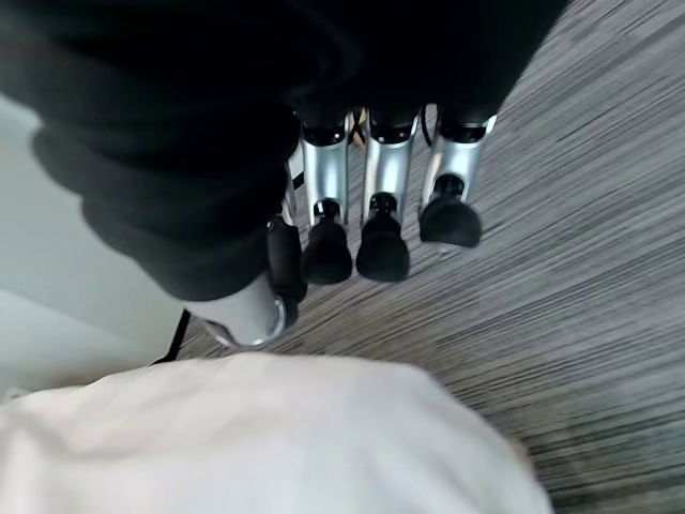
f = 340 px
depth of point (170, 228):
6.8 centimetres
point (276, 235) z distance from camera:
14.5 centimetres
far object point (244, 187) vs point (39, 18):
point (244, 187)
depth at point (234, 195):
6.8 centimetres
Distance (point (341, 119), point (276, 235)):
5.5 centimetres
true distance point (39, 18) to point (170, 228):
3.5 centimetres
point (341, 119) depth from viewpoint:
11.0 centimetres
